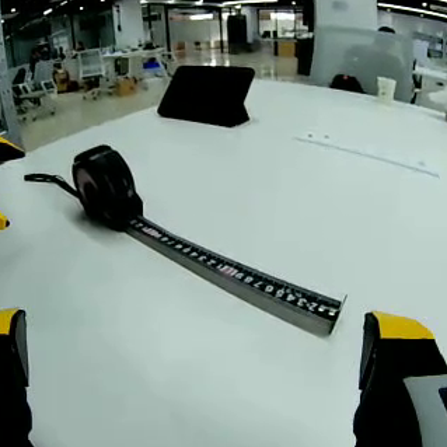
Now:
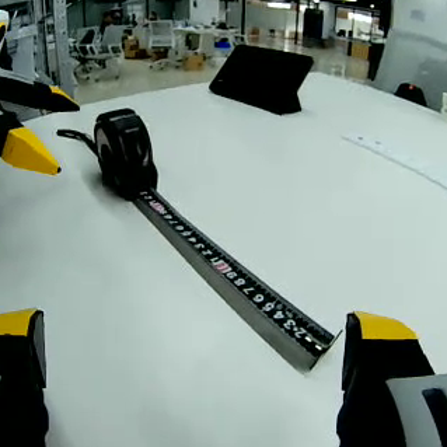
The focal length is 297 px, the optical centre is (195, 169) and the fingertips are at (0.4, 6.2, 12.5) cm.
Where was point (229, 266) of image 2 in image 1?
[234, 269]
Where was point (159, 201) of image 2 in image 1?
[150, 226]
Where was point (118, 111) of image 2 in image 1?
[95, 149]
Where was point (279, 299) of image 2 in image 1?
[287, 285]
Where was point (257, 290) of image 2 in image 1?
[265, 283]
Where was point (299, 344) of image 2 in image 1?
[314, 315]
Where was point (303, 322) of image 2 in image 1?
[312, 298]
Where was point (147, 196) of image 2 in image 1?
[138, 224]
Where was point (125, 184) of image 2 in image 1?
[115, 217]
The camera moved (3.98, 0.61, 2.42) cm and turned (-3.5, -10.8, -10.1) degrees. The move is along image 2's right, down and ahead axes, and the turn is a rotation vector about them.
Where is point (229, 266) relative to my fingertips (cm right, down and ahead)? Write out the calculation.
Match in image 1: (234, 269)
Lens distortion: small
With the camera's turn undone = (234, 269) rotated by (3.5, 10.8, 10.1) degrees = (274, 263)
Parallax in x = 274 - 229 = 45 px
Pixels from centre = 274 - 195 = 79 px
Depth = (focal length * move right - pixels from centre * move ahead) / parallax = (297 * 3.98 - 79 * 2.42) / 45 = (1182.06 - 191.18) / 45 = 990.88 / 45 = 22.0 cm
Right of the camera ~ 2.6 cm
Down from the camera ~ 7.5 cm
From the fingertips = (right, down, depth) - fingertips = (2.6, 7.5, 22.0) - (0.4, 6.2, 12.5) = (2.2, 1.3, 9.5) cm
Between the fingers? no
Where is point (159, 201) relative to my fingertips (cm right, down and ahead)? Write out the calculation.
Match in image 1: (150, 226)
Lens distortion: small
With the camera's turn undone = (150, 226) rotated by (3.5, 10.8, 10.1) degrees = (199, 203)
Parallax in x = 199 - 159 = 40 px
Pixels from centre = 199 - 195 = 4 px
Depth = (focal length * move right - pixels from centre * move ahead) / parallax = (297 * 3.98 - 4 * 2.42) / 40 = (1182.06 - 9.68) / 40 = 1172.38 / 40 = 29.3 cm
Right of the camera = (x - centre x) * depth / focal length = (159 - 195) * 29.3 / 297 = -3.6 cm
Down from the camera = (y - centre y) * depth / focal length = (201 - 169) * 29.3 / 297 = 3.2 cm
From the fingertips = (right, down, depth) - fingertips = (-3.6, 3.2, 29.3) - (0.4, 6.2, 12.5) = (-4.0, -3.0, 16.8) cm
Between the fingers? no
